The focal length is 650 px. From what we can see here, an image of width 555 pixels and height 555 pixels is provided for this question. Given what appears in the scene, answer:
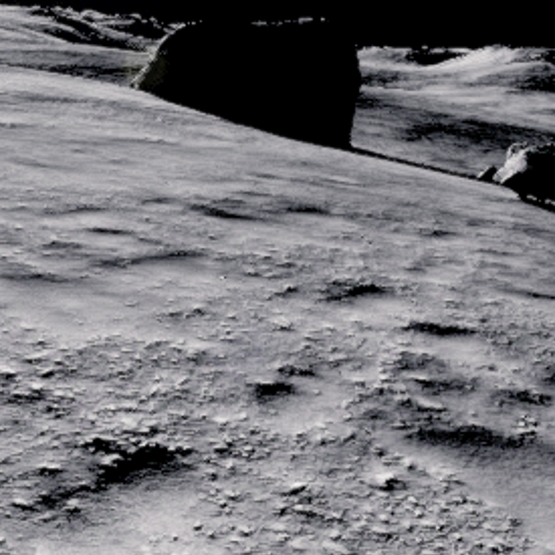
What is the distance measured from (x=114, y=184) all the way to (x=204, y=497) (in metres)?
7.92

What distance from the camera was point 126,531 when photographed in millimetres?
3309

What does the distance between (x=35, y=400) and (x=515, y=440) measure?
3.25 metres

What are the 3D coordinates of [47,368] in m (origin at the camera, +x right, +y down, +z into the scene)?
(-1.69, 0.65, 4.64)

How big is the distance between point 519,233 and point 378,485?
9.02m

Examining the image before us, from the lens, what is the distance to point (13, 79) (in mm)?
26450

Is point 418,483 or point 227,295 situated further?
point 227,295

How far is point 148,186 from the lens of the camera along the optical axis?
1094cm

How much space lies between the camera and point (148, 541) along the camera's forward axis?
3277mm

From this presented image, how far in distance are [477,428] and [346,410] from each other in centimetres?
91

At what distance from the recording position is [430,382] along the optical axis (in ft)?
18.0

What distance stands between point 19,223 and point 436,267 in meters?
5.43

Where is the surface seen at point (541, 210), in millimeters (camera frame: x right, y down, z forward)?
(5802, -1618, 15405)

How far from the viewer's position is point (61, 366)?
4.70m

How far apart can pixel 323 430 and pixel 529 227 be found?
966 cm

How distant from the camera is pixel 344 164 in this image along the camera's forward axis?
55.7 feet

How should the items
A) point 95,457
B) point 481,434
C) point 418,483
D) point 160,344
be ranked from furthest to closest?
point 160,344 > point 481,434 > point 418,483 > point 95,457

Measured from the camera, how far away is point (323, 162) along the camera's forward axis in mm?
16719

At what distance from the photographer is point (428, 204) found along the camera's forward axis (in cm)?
1334

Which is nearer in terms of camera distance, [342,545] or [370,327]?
[342,545]

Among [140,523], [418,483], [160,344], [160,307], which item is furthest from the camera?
[160,307]

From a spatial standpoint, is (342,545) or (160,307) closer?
(342,545)

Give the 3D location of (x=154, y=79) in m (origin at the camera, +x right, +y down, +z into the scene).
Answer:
(-6.66, -10.71, 33.14)
